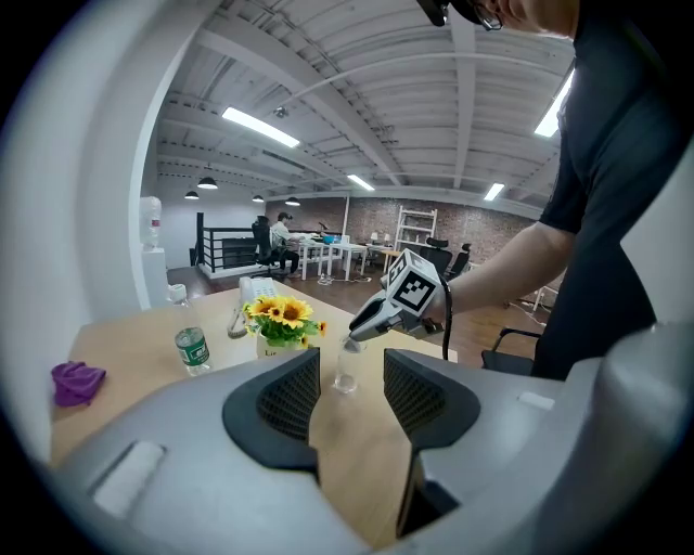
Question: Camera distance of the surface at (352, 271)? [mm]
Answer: Approx. 4457 mm

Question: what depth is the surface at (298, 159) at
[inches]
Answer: Approx. 132.5 in

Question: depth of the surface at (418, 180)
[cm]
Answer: Approx. 420.4 cm

